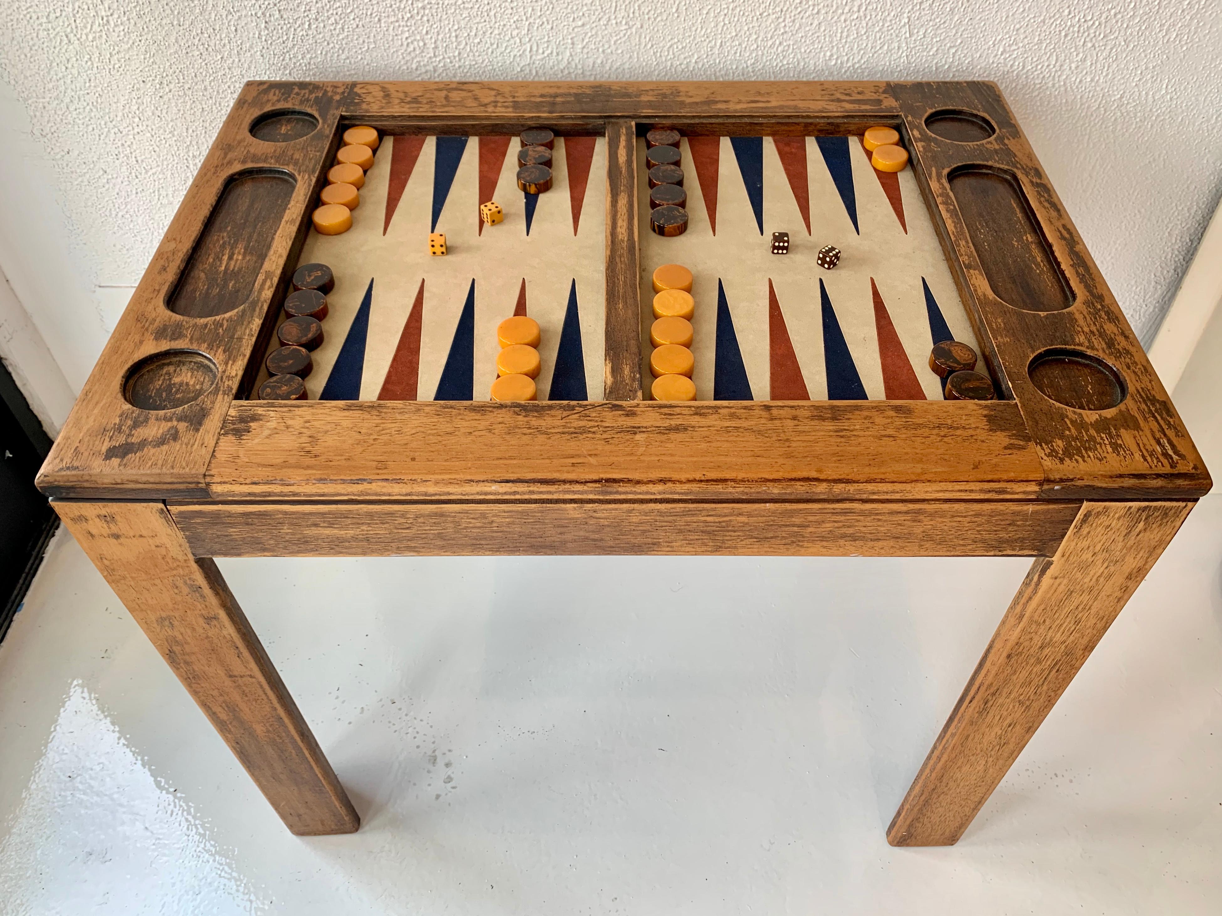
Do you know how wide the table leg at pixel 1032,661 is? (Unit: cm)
roughly 8.4cm
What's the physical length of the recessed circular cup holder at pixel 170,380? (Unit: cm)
roughly 8.4cm
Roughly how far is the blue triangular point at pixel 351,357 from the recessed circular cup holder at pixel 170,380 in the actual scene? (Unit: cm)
roughly 16.1cm
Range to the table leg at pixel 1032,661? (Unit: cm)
roughly 111.6cm
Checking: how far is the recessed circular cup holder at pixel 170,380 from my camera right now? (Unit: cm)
roughly 105.3cm
